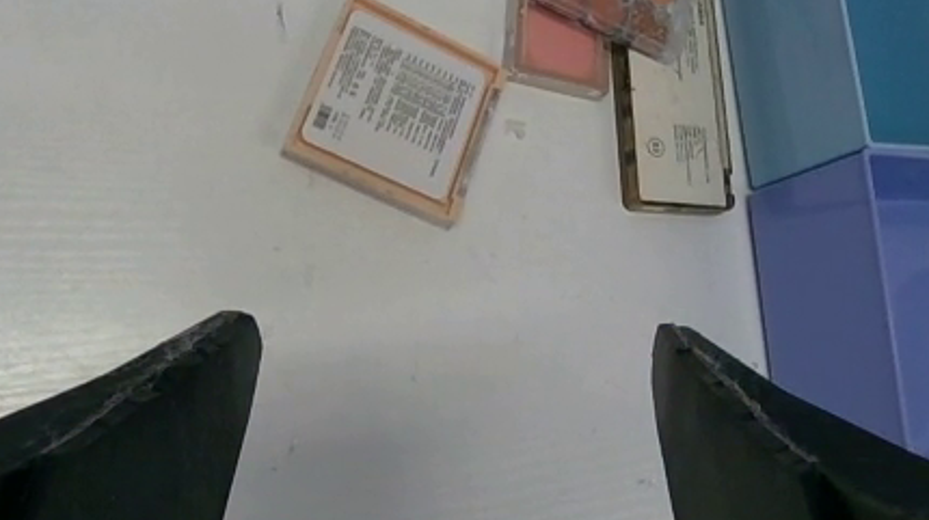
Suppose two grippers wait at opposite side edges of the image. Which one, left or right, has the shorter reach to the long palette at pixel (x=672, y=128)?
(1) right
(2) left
(1) right

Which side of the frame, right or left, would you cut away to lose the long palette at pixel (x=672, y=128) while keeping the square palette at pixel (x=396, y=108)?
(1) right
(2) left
(1) right

